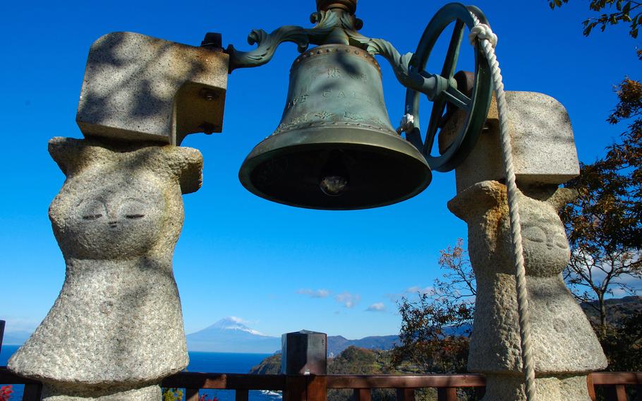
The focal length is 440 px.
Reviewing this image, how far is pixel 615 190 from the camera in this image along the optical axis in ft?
21.5

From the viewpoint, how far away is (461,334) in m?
8.66

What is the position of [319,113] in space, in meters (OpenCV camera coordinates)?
(-0.01, -0.42, 2.10)

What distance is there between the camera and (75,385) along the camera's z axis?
1547 mm

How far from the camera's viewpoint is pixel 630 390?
20.4ft

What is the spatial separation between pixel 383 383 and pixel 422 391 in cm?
629

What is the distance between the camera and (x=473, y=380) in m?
2.80

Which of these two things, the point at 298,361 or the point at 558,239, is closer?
the point at 558,239

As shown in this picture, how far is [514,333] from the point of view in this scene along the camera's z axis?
1.92m

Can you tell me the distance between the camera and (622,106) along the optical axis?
7078mm

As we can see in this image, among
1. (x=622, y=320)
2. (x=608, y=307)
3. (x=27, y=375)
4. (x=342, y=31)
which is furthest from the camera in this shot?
(x=608, y=307)

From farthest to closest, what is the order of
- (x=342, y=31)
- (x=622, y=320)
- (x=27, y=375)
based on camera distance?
(x=622, y=320), (x=342, y=31), (x=27, y=375)

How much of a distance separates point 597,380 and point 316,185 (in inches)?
84.2

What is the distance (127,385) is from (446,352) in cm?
784

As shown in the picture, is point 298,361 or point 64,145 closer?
point 64,145

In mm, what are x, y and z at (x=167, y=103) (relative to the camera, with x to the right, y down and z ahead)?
(-686, -434, 1954)

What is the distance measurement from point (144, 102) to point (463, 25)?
188cm

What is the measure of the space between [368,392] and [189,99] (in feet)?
6.43

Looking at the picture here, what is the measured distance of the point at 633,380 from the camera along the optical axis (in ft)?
9.16

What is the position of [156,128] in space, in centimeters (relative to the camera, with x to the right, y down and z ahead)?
(-71, -31, 190)

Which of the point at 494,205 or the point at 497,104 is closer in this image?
the point at 497,104

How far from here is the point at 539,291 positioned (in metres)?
2.03

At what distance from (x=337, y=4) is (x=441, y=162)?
1.10m
